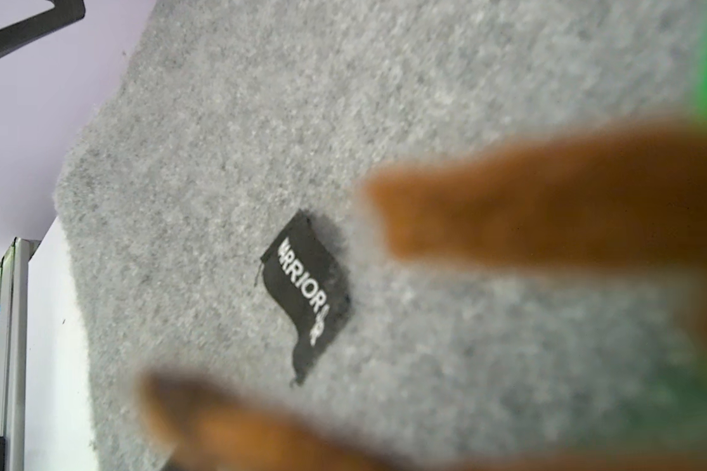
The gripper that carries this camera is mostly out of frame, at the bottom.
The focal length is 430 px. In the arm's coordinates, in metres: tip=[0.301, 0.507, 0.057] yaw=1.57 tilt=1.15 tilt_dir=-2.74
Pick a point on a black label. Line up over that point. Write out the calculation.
Black label: pixel (304, 276)
Going straight down, the gripper lands at: (299, 460)
Error right in the picture: about 0.004 m
Error up in the picture: about 0.040 m
Picture right, in the arm's axes = (cos(yaw), sin(yaw)) = (cos(1.57), sin(1.57)) = (0.001, 1.000)
Picture up, in the arm's axes = (-sin(yaw), cos(yaw)) = (-1.000, 0.001)
Move = error right * picture right + error up * picture up = 0.004 * (0.001, 1.000) + 0.040 * (-1.000, 0.001) = (-0.040, 0.004) m
Target = tip + move = (0.301, 0.507) + (-0.040, 0.004) = (0.261, 0.511) m
Distance to move = sqrt((-0.040)^2 + 0.004^2) = 0.040 m
Lined up to begin with (within 0.02 m)? 0.040 >= 0.02, so no
